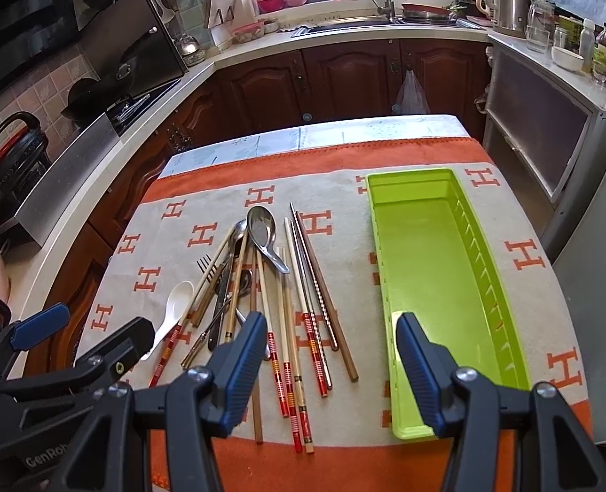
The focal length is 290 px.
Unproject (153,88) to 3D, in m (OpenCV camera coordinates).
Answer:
(-0.616, -0.621, 0.909)

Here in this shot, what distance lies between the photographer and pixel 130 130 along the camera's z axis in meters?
0.618

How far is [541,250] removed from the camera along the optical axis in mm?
271

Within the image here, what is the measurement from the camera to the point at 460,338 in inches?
9.45

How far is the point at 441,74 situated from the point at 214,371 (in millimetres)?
1197

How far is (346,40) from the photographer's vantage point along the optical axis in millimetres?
829

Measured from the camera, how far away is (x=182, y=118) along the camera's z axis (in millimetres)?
794

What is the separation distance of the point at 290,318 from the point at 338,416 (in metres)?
0.115

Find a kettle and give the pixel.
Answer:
(507, 3)

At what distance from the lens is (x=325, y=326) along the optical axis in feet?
0.939

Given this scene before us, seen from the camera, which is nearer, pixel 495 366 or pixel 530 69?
pixel 495 366

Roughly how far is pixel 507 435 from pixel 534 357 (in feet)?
0.280

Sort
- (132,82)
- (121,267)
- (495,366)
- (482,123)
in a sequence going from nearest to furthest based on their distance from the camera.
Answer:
(495,366) → (121,267) → (132,82) → (482,123)

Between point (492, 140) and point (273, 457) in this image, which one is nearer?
point (273, 457)

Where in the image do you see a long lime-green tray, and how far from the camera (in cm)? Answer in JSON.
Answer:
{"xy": [433, 276], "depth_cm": 29.0}

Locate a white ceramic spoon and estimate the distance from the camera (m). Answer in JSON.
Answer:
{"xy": [175, 307], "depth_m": 0.345}

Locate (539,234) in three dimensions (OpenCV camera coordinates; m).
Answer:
(0.726, -0.033, 0.665)

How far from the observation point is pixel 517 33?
641 mm

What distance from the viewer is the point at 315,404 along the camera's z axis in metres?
0.240

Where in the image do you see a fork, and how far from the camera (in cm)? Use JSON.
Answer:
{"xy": [203, 265], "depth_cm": 38.3}

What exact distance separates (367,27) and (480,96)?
1.766 ft

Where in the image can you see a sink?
(367, 22)
